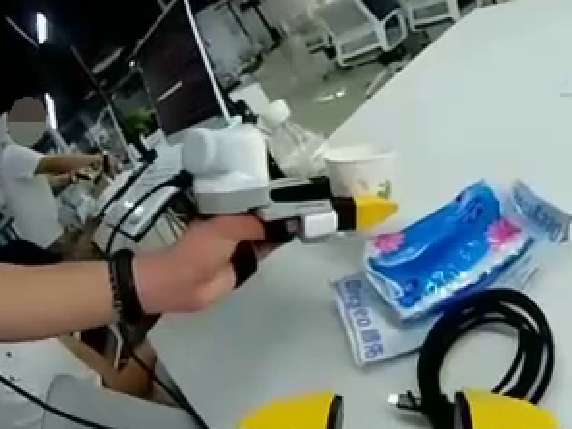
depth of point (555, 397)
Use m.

0.194 meters

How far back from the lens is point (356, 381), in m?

0.311 meters

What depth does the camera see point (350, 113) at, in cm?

321.4 centimeters

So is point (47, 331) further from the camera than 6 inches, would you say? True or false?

True

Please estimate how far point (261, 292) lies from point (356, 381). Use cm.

21.6 centimeters

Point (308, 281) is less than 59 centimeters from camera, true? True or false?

True

